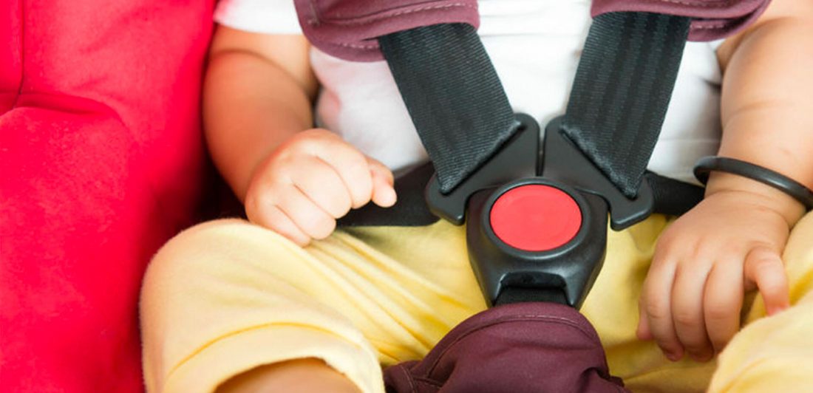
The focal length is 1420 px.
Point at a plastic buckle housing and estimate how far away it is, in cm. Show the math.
Pixel: (545, 172)
Edges: (430, 210), (644, 218)
Size in pixels = √((644 - 430)² + (218 - 210)²) = 214 px
Actual size ≈ 7.9 cm
Distance = focal length · actual size / size in pixels = 1420 · 7.9 / 214 = 52.4 cm
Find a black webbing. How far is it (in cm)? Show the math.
Pixel: (624, 91)
Edges: (604, 173), (644, 12)
Size in pixels = √((644 - 604)² + (173 - 12)²) = 166 px
Actual size ≈ 6.4 cm
Distance = focal length · actual size / size in pixels = 1420 · 6.4 / 166 = 54.7 cm
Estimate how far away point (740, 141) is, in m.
0.54
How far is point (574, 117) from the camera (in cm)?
54.7
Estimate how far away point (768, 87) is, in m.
0.55
